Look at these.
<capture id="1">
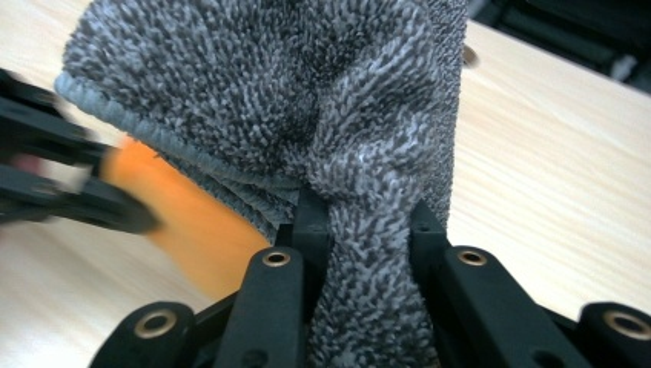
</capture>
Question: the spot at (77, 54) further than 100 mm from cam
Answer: no

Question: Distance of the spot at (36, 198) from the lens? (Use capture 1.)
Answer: 133 mm

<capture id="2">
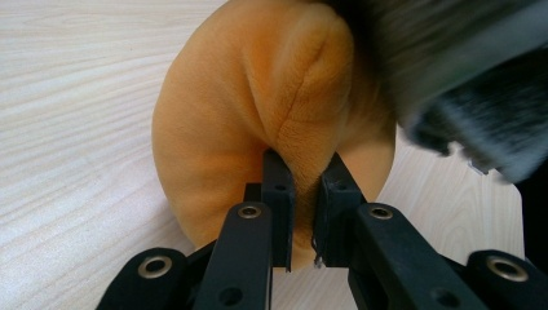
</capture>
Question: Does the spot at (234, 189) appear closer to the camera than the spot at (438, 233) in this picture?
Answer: yes

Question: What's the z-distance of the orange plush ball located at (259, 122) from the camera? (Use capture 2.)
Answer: 88 mm

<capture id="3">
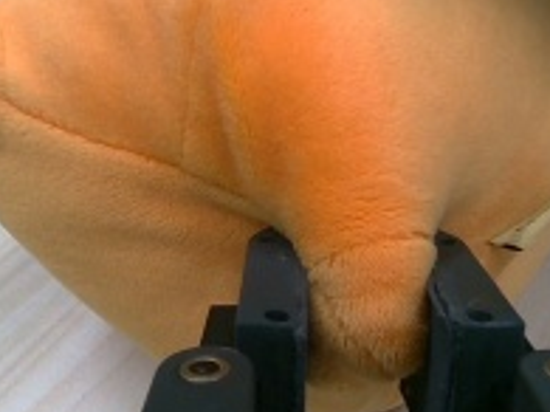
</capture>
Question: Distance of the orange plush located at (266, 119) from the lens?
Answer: 84 mm

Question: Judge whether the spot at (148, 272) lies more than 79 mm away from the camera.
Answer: yes

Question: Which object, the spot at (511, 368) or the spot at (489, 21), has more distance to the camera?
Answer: the spot at (489, 21)

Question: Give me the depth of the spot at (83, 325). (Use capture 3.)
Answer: 173 mm

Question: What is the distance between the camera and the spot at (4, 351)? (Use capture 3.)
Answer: 170 mm

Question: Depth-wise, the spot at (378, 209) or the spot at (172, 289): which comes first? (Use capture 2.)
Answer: the spot at (172, 289)

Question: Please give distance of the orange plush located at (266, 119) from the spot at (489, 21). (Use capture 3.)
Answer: 48 mm

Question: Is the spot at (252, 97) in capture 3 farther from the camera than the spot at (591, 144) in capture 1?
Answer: no

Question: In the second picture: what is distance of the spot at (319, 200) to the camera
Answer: 86 mm

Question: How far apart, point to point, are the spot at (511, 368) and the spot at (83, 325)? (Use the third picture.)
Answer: 131 mm

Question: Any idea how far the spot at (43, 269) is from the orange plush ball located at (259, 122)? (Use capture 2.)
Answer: 121 mm

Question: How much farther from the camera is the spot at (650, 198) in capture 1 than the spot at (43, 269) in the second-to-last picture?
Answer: 179 mm

